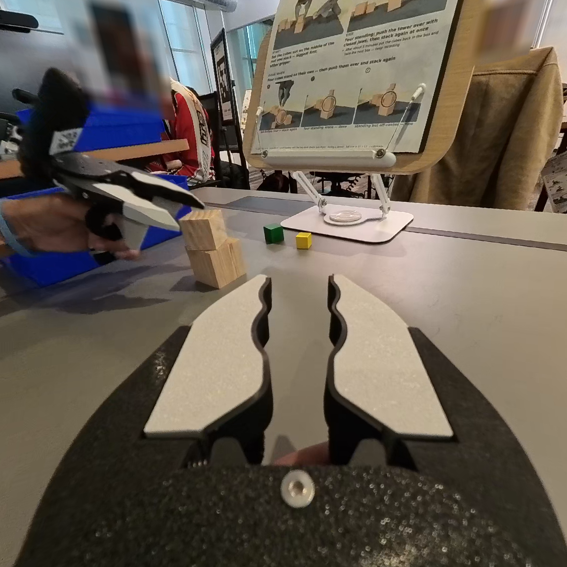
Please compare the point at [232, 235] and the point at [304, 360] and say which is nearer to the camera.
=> the point at [304, 360]
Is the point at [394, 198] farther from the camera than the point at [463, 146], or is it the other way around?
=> the point at [394, 198]
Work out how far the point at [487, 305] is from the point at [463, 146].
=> 1334 mm
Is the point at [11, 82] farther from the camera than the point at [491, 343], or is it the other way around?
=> the point at [11, 82]
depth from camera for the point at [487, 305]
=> 271 mm
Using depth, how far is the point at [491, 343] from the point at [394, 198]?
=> 1426 mm
